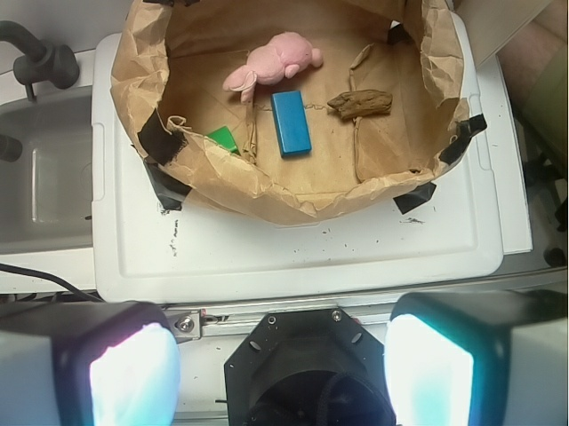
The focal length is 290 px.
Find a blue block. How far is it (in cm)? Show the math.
Pixel: (291, 122)
Opposite edges: (285, 92), (297, 155)
Size in the image = √((297 − 285)² + (155 − 92)²) = 64 px
Physical size ≈ 6.4 cm
Distance = focal length × physical size ÷ size in the image = 290 × 6.4 ÷ 64 = 29.0 cm
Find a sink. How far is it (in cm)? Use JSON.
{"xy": [44, 178], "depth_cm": 34.5}
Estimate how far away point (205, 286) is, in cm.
28.8
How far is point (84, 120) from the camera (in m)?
0.338
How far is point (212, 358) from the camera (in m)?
0.294
